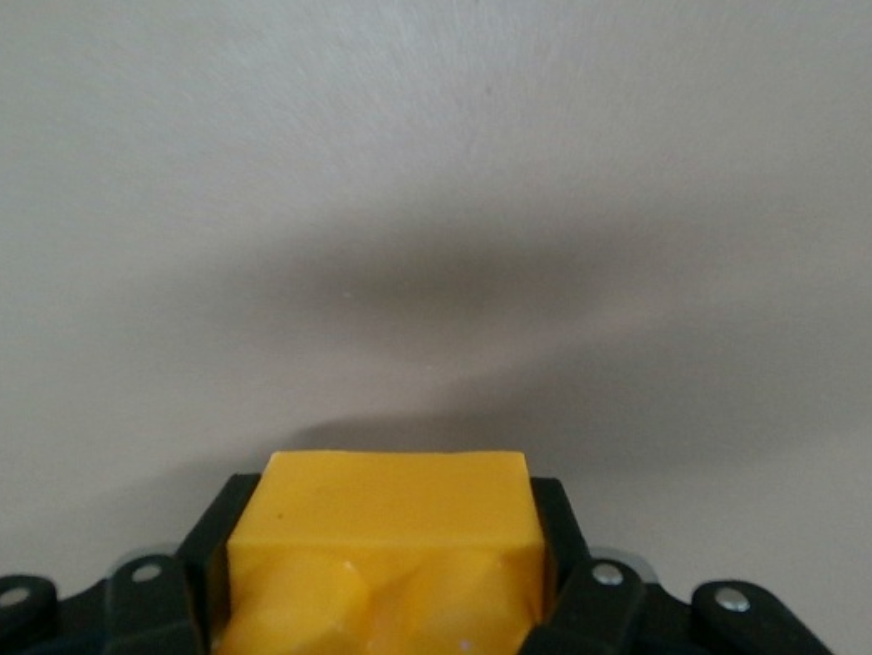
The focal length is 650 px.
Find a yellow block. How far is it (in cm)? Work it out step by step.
Location: (361, 553)
Opposite edges: (228, 553), (543, 553)
Apparent span = 543 - 228 = 315 px
Real span: about 6.0 cm
Depth = focal length * real span / apparent span = 650 * 6.0 / 315 = 12.4 cm
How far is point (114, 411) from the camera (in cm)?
19.3
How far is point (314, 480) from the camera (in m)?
0.142
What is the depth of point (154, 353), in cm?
19.1
